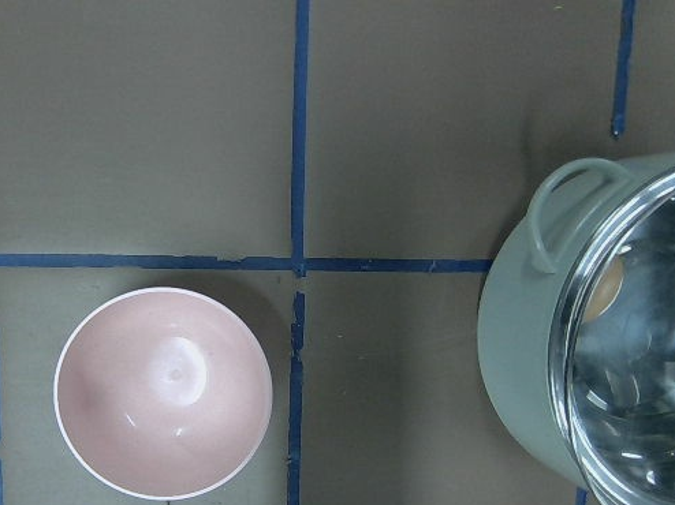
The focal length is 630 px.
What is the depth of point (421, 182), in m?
0.482
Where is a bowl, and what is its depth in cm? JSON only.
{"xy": [166, 392], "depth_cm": 49.2}
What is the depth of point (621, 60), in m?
0.473
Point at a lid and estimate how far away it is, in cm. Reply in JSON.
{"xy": [623, 326], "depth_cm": 46.5}
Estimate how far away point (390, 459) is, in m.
0.512
